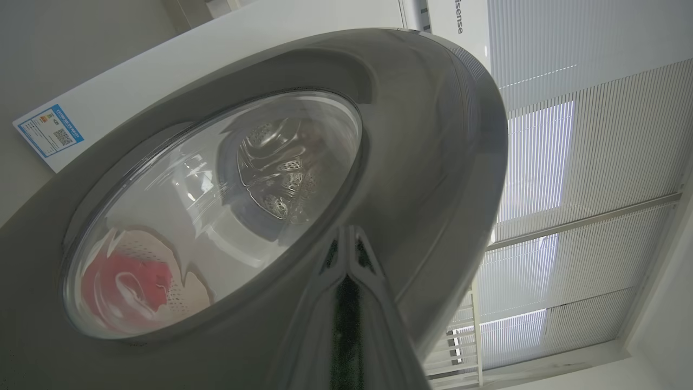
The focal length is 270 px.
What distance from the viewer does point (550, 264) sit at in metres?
2.057

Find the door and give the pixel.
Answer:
(422, 136)

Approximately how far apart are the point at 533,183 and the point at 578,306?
1557 mm

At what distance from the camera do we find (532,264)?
2053 mm

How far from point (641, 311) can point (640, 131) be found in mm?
1904

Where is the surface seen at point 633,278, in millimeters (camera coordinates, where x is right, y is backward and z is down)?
(2475, -2180, 587)

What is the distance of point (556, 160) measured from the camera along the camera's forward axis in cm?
158.5

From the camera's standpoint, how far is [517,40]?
48.77 inches

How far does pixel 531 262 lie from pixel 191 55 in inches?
96.36

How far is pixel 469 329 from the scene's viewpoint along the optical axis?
237.0 cm

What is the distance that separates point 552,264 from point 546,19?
1.733m

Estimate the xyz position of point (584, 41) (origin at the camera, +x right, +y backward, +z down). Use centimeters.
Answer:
(117.1, -123.5, -83.7)

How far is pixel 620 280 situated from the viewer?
2184mm

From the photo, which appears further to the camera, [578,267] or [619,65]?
[578,267]

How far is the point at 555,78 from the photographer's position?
1328 mm

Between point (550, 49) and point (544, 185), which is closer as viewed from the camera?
point (550, 49)

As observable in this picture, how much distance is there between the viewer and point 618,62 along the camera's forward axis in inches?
50.47

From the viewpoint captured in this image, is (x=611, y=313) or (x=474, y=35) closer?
(x=474, y=35)
